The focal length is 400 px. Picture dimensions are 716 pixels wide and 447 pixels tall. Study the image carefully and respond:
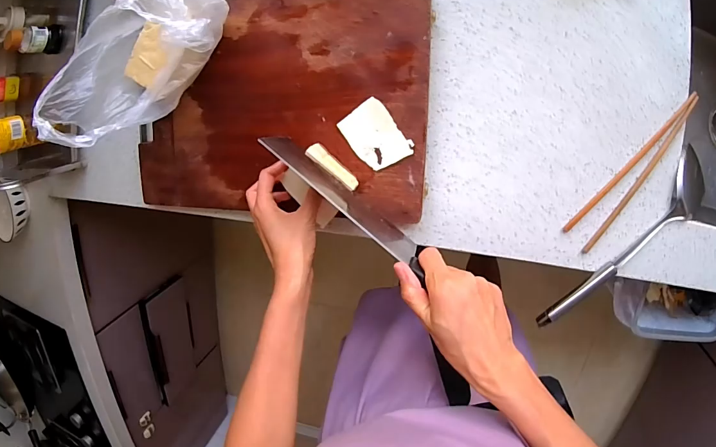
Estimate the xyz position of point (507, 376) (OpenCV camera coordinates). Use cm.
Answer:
(12.7, 12.8, 30.1)

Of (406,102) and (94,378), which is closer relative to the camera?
(406,102)

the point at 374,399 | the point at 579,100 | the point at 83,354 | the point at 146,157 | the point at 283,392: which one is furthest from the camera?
the point at 83,354

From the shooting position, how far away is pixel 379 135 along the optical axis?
43.3cm

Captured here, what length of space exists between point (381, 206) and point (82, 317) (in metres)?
0.773

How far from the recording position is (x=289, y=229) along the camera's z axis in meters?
0.398

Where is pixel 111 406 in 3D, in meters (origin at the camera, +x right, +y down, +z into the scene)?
(-0.677, 0.482, 0.833)

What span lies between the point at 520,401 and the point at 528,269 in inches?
42.37

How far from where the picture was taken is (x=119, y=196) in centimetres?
56.4

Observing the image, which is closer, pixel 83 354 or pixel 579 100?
pixel 579 100

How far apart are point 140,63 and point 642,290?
0.803 metres

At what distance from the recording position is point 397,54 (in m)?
0.403

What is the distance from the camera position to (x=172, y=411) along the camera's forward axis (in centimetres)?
114.3

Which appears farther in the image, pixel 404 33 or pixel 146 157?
pixel 146 157

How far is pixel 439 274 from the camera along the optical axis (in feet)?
1.093

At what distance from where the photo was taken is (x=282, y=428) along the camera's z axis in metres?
0.345

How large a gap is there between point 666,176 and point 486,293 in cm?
31.3

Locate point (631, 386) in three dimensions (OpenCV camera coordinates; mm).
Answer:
(1235, 710, 1348)

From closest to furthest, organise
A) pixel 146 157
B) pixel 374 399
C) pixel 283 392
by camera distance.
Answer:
pixel 283 392
pixel 374 399
pixel 146 157

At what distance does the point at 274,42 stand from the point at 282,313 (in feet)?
1.010

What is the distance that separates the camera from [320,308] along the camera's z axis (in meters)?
1.446

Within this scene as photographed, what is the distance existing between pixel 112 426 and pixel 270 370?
34.37 inches

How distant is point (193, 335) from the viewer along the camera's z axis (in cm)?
127.5
